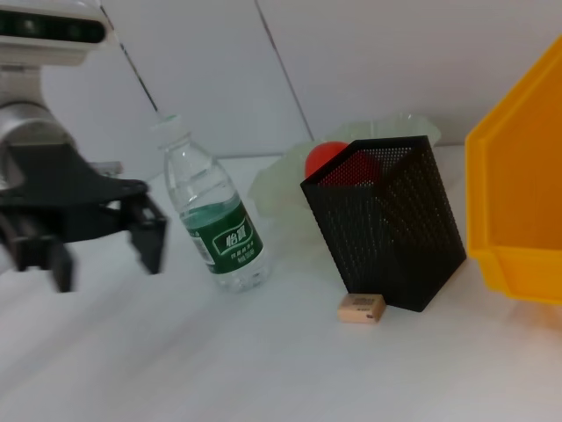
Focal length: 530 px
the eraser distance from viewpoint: 403 millimetres
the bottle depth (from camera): 485 millimetres
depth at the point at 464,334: 356 millimetres
